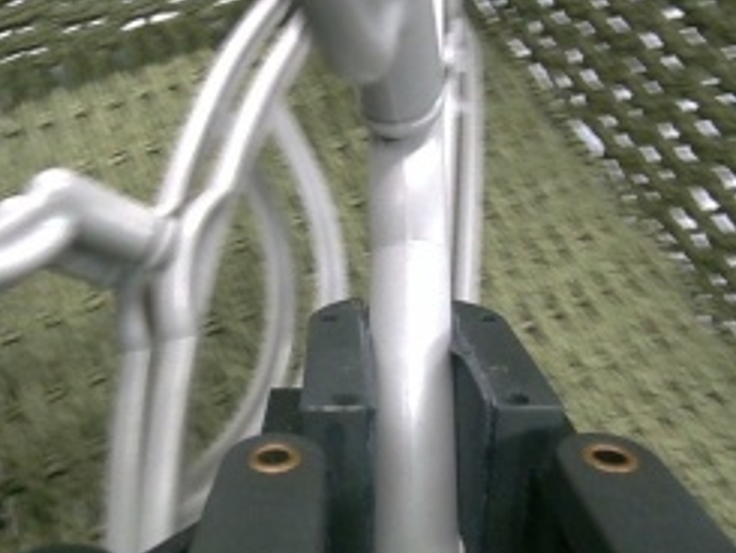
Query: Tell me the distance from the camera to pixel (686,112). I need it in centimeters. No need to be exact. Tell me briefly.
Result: Looks like 23 centimetres.
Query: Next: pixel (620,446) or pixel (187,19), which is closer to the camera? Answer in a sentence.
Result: The nearer one is pixel (620,446).
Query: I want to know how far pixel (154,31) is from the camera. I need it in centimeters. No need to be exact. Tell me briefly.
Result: Roughly 27 centimetres from the viewpoint.
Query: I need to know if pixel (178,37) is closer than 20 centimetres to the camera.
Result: No.
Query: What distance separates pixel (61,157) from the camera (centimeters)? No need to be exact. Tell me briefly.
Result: About 24 centimetres from the camera.
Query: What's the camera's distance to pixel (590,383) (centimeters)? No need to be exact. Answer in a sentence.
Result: The depth is 23 centimetres.
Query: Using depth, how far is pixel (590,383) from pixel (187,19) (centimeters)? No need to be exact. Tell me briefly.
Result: 22 centimetres or so.
